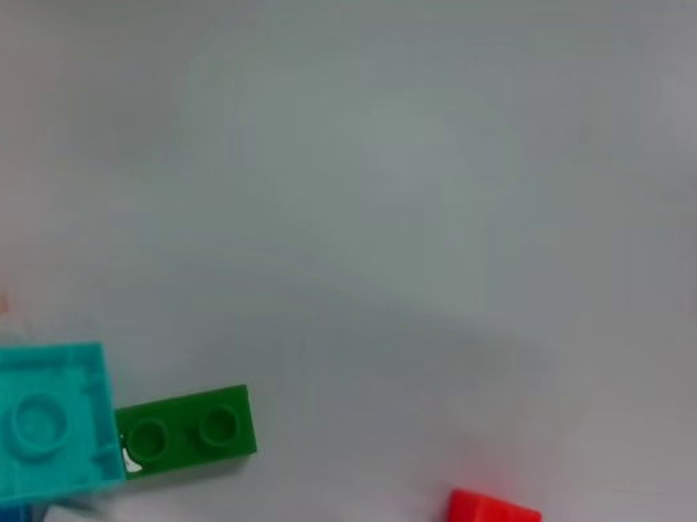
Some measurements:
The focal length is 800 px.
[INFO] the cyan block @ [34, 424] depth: 0.17 m
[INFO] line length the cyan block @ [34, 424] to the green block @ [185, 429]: 0.03 m
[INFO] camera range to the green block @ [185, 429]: 0.18 m
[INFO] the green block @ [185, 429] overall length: 0.03 m
